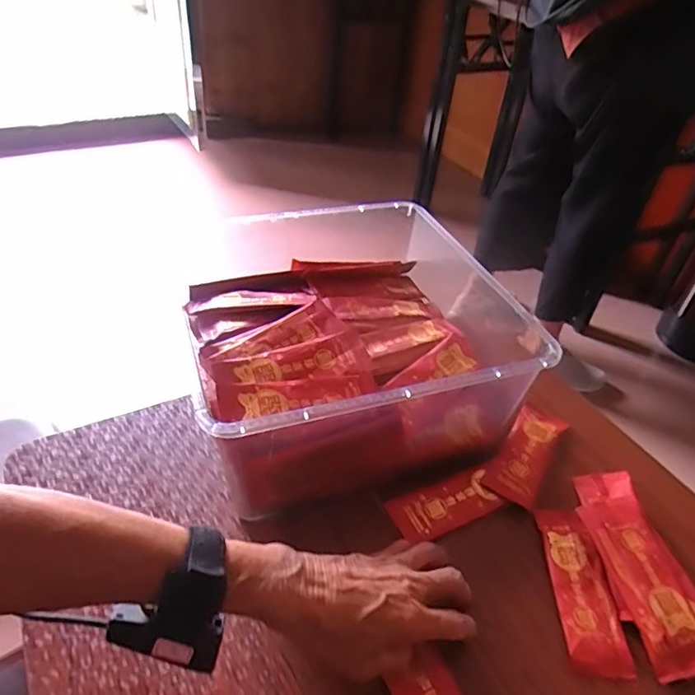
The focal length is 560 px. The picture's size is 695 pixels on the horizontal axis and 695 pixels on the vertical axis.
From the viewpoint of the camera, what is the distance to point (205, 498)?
489mm

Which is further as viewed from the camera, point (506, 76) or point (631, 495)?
point (506, 76)

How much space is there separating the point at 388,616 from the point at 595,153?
1057 millimetres

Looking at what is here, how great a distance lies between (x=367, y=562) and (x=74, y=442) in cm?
30.7

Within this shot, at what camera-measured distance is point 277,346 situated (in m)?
0.507

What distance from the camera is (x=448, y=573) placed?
403 mm

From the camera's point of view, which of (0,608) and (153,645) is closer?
(0,608)

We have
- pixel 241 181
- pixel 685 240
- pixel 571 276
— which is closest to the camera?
pixel 571 276

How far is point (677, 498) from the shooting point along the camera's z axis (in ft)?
1.731

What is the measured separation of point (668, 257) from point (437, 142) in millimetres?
854

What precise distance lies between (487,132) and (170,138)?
1.254m

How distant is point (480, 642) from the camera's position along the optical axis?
412 mm

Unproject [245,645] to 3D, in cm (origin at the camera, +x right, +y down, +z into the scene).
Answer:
(-7.3, 21.5, 40.4)

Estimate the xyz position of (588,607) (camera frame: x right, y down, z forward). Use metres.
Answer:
(0.187, 0.202, 0.435)

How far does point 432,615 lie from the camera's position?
0.375 metres

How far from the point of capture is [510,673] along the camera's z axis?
401 millimetres

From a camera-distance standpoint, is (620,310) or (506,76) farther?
(506,76)

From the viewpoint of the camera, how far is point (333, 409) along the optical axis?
391 millimetres

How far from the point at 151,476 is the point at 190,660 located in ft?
0.619

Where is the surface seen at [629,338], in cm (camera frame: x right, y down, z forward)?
(83.8, -2.8, 166.3)

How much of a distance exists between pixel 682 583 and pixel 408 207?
17.76 inches

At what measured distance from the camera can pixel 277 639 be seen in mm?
407

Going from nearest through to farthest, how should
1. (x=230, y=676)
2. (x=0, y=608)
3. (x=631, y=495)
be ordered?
(x=0, y=608)
(x=230, y=676)
(x=631, y=495)
